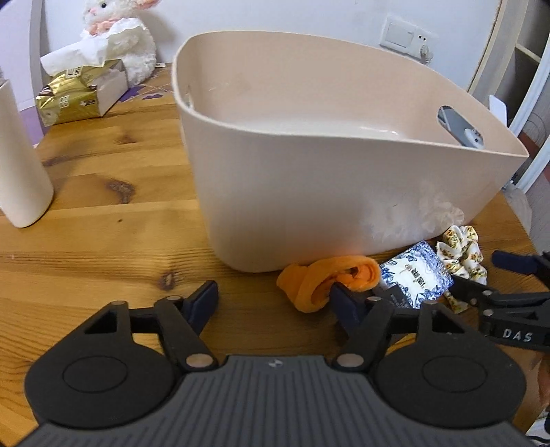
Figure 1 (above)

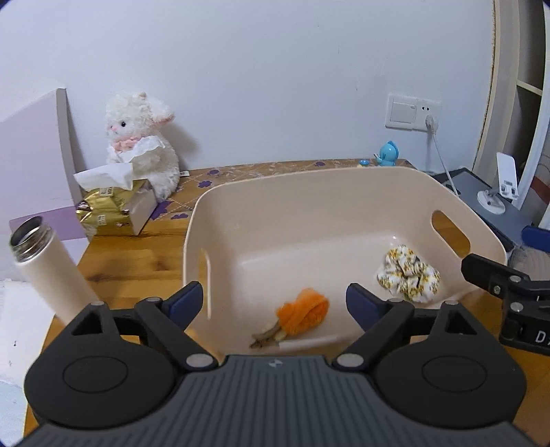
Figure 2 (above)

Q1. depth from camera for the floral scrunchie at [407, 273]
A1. approximately 27.6 centimeters

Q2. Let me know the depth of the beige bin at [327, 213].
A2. approximately 33.3 centimeters

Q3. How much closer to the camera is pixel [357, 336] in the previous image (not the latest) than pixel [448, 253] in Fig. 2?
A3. 19.9 centimeters

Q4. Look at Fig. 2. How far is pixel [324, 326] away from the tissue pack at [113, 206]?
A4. approximately 38.7 centimeters

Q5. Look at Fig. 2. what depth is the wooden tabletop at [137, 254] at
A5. approximately 36.0 centimeters

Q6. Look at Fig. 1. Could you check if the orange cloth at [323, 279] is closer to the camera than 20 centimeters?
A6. yes

